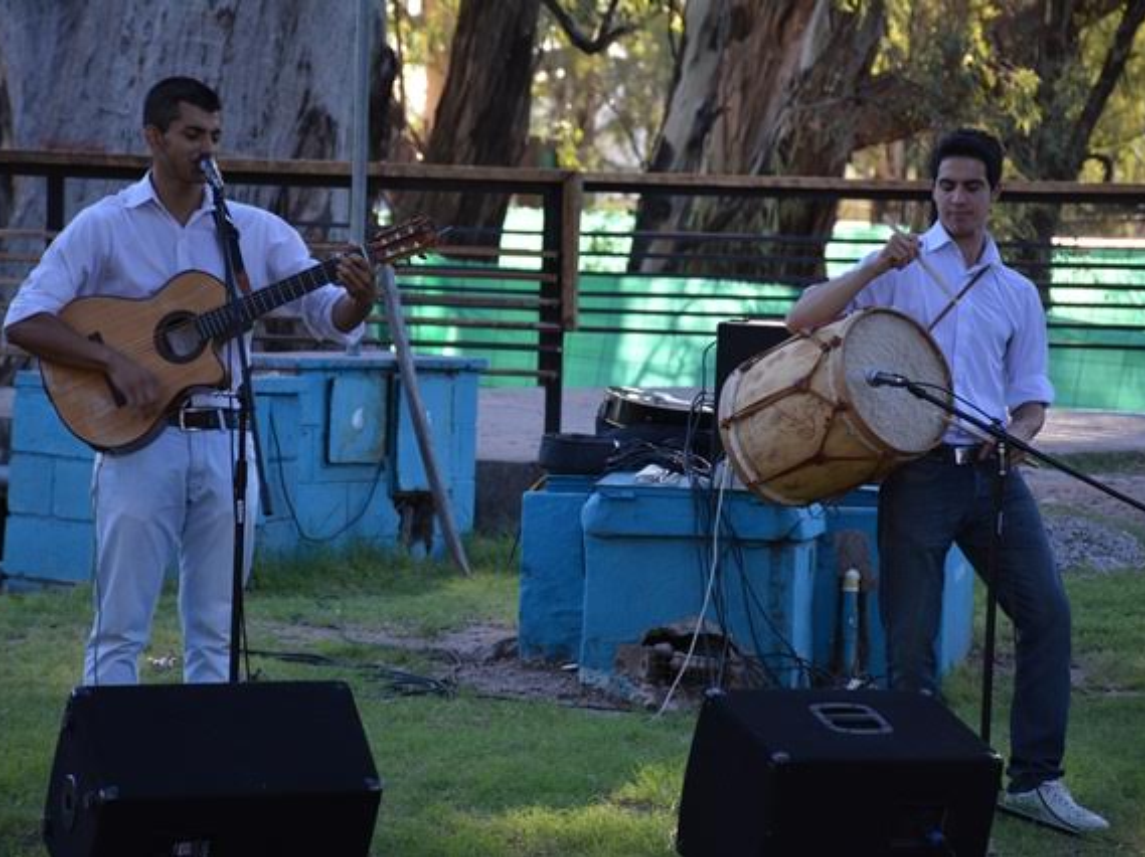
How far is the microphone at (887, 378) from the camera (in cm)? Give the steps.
Edge pixels: (865, 379), (914, 384)
Real span across the view ≈ 13.6 cm
Span in pixels = √((914 - 865)² + (384 - 379)²) = 49 px
Focal length ≈ 3240 px
Distance = focal length · real span / span in pixels = 3240 · 13.6 / 49 = 899.3 cm
